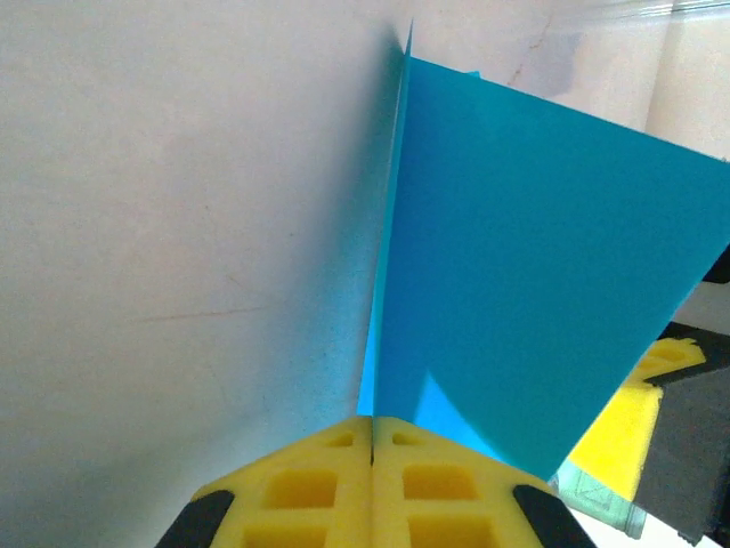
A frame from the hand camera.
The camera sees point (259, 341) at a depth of 95 millimeters.
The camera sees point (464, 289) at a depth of 114 millimeters.
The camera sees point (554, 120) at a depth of 105 millimeters.
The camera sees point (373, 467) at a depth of 69 millimeters.
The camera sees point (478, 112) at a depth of 111 millimeters.
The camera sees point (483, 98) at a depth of 110 millimeters.
